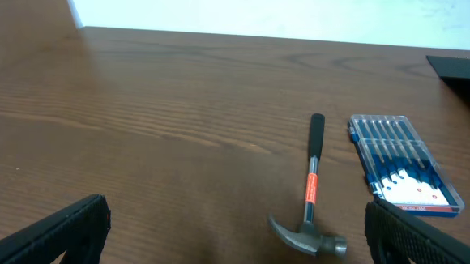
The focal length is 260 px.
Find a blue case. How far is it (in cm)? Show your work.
Pixel: (408, 180)
Edges: (362, 115), (431, 216)
Size in the image = √((431 - 362)² + (216 - 115)²) = 122 px
Physical size ≈ 13.2 cm
Depth = focal length · physical size / size in the image = 260 · 13.2 / 122 = 28.1 cm
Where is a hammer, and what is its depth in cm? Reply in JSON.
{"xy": [307, 240], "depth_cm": 21.1}
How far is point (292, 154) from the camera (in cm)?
30.5
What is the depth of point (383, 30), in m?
0.520
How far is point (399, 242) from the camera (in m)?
0.076
